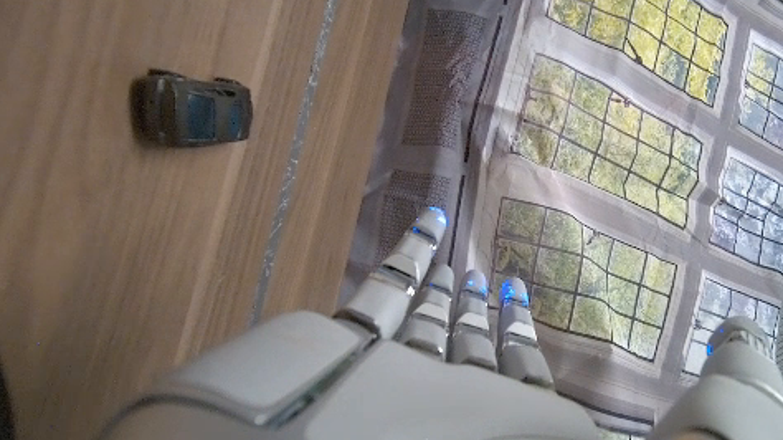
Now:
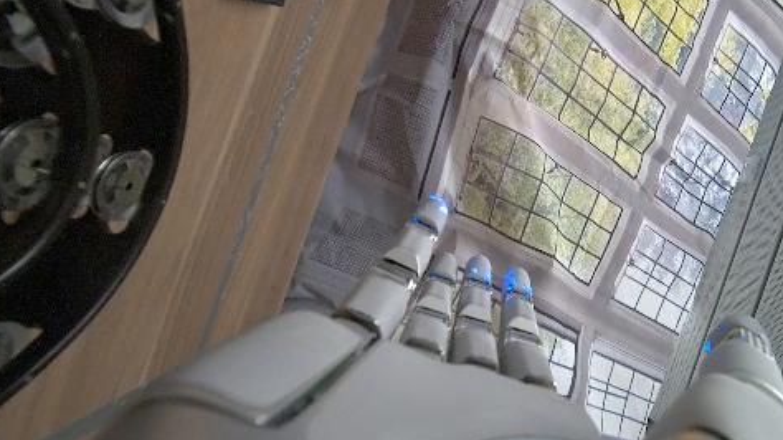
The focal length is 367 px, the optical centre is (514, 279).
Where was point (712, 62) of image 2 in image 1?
[744, 85]
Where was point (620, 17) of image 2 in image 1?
[637, 60]
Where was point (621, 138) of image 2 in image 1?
[661, 187]
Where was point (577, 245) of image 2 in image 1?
[633, 319]
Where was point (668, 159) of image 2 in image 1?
[716, 199]
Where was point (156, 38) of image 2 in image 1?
out of view
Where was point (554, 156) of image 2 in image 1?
[590, 223]
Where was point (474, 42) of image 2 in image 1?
[484, 119]
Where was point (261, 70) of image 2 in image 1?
[230, 221]
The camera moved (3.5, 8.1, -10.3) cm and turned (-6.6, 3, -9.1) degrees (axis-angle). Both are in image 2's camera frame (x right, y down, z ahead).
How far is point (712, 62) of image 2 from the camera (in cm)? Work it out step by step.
In image 1: (744, 85)
Lens distortion: small, but non-square pixels can throw off triangulation
Estimated depth ≈ 79.9 cm
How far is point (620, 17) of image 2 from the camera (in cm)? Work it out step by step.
In image 1: (637, 60)
Lens distortion: small, but non-square pixels can throw off triangulation
Estimated depth ≈ 70.5 cm
